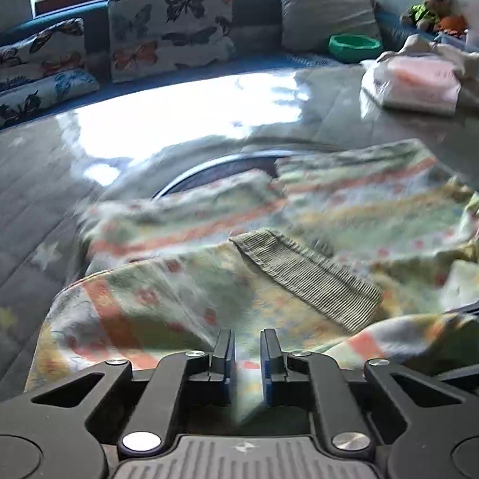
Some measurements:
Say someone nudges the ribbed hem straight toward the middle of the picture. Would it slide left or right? left
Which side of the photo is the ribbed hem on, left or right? right
